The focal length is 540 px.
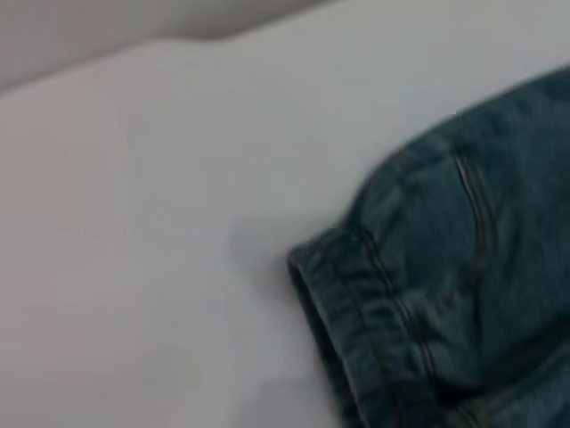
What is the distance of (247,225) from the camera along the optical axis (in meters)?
0.333

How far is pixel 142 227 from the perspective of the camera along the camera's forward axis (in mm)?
338

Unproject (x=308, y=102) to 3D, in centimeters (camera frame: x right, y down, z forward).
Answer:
(2.0, -7.7, 36.8)

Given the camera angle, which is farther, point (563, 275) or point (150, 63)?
point (150, 63)

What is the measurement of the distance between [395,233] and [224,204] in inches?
4.21

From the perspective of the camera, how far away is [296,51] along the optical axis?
1.278 feet

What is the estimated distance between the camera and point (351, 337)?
0.283 meters

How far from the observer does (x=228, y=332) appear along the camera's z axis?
1.004ft

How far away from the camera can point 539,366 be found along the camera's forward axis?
28.0cm

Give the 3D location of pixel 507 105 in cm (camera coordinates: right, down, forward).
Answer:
(14.0, -6.8, 33.6)

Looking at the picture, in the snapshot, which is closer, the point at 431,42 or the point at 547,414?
the point at 547,414

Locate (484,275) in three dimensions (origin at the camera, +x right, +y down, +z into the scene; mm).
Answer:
(113, 33, 303)

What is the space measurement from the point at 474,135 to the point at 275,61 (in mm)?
147

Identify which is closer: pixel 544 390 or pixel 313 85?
pixel 544 390

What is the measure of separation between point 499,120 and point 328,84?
0.371 feet

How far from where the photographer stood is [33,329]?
0.317 metres

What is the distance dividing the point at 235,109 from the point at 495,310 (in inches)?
8.15

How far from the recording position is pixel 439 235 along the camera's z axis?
307mm

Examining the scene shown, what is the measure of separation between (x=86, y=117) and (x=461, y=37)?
0.875 feet

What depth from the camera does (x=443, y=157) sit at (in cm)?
32.3

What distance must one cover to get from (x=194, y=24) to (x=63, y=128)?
0.120 m
